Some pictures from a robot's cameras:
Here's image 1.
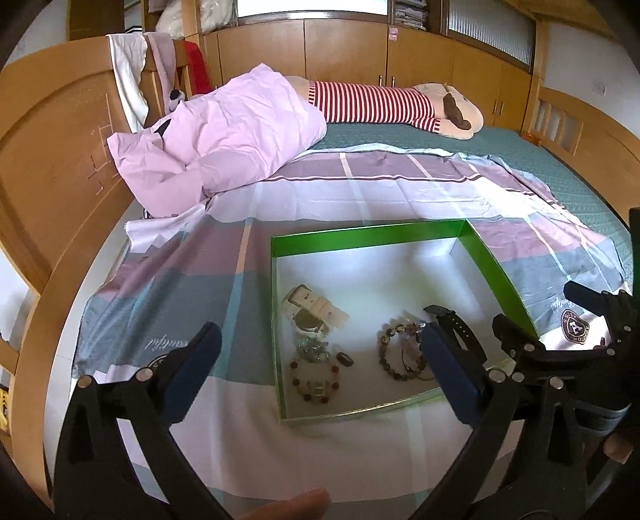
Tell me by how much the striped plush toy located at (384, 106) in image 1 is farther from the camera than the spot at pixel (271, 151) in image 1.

approximately 30.4 cm

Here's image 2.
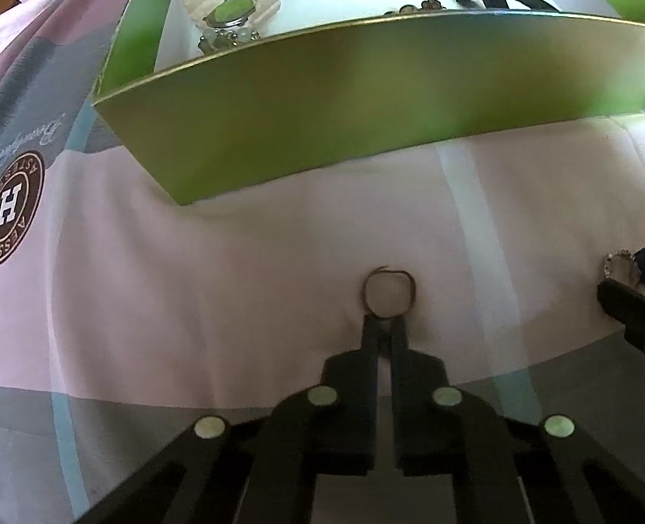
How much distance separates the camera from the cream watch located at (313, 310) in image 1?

approximately 23.9 cm

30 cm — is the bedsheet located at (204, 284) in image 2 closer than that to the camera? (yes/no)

yes

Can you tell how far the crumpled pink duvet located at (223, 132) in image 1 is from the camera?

approximately 46.6 cm

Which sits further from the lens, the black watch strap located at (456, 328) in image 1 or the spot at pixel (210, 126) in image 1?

the spot at pixel (210, 126) in image 1

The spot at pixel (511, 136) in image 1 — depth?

approximately 99.3 cm

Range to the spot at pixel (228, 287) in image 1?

approximately 32.6 cm

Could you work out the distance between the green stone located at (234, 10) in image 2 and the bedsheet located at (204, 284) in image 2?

approximately 16.1 cm

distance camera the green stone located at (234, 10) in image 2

approximately 17.5 cm

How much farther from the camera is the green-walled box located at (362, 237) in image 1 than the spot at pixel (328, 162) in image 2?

15.8 cm

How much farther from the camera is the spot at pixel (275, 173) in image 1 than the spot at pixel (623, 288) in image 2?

44.7 cm

